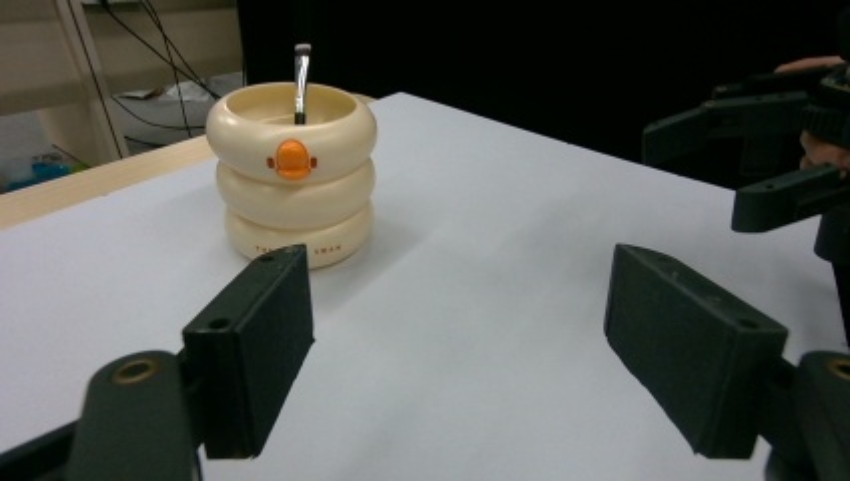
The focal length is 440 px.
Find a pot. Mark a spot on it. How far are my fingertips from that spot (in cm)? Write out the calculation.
Where the fingertips would meet: at (462, 269), depth ≈ 11.4 cm
Pot: at (293, 187), depth ≈ 25.3 cm
Ahead = object depth - fingertip depth = 25.3 - 11.4 = 13.9 cm
Right of the fingertips ≈ -8.6 cm
Down from the fingertips ≈ -3.9 cm
Distance = sqrt(ahead^2 + right^2 + down^2) = sqrt(13.9^2 + (-8.6)^2 + (-3.9)^2) = 16.8 cm
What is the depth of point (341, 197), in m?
0.270
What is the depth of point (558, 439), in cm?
21.2
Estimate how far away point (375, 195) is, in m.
0.387
